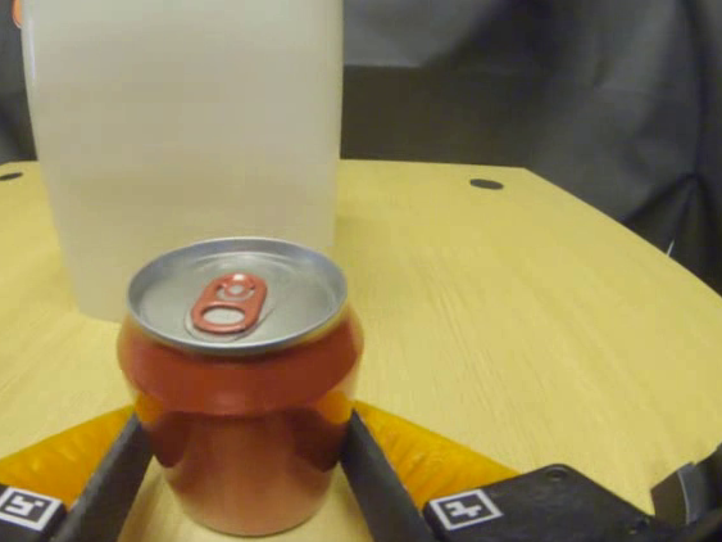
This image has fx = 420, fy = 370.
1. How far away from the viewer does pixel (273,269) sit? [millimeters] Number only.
110
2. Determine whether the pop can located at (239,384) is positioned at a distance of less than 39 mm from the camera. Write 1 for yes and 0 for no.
0
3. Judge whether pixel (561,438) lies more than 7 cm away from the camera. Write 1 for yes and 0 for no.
1
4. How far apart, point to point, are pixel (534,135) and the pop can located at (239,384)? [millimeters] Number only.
762
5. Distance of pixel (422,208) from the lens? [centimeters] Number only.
48.8
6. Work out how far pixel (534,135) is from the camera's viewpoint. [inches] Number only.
27.0
